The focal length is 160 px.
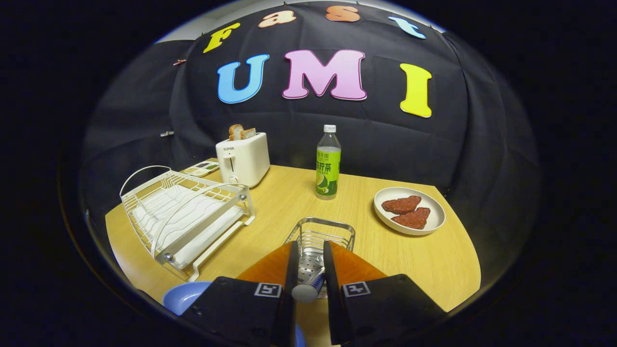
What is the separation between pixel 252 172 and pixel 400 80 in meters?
0.692

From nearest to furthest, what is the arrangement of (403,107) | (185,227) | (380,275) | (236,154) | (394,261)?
(380,275), (394,261), (185,227), (236,154), (403,107)

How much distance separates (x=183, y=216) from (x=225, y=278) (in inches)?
13.58

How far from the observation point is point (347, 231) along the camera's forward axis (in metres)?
0.300

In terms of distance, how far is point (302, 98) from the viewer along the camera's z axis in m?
0.548

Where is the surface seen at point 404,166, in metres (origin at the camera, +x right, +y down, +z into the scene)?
(0.398, -0.070, 0.606)

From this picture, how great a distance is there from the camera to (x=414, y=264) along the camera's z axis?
0.646ft

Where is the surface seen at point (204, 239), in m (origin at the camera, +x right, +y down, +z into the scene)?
(-0.206, 0.129, 0.228)

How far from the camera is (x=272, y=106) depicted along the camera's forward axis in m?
0.580

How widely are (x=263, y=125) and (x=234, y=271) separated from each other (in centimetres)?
62.5

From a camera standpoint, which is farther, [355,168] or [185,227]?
[355,168]

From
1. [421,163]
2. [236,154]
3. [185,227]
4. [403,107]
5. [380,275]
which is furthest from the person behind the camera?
[421,163]

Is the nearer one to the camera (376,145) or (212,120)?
(376,145)

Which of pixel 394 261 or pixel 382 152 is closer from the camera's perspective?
pixel 394 261

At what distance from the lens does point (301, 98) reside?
54.9cm

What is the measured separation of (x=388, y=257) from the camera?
0.227 metres

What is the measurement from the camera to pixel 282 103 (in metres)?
0.569

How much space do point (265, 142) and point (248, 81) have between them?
1.216 ft

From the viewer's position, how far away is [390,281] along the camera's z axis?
0.062 m

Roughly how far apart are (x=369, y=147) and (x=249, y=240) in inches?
22.07

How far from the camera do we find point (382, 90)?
0.480 meters

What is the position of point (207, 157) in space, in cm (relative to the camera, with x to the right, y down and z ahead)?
(-60.5, -15.0, 75.9)

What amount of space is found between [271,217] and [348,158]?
0.428 m
